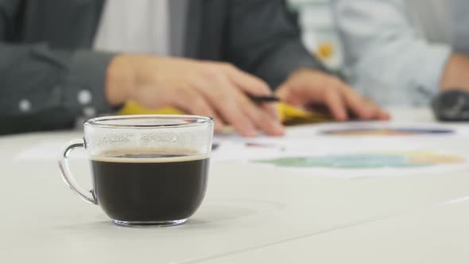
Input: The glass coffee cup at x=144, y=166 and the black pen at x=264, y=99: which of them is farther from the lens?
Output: black pen
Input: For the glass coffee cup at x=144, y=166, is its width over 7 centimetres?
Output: yep
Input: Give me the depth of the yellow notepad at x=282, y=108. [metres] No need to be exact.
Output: 1.22
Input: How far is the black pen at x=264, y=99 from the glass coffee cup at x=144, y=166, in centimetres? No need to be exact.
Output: 47
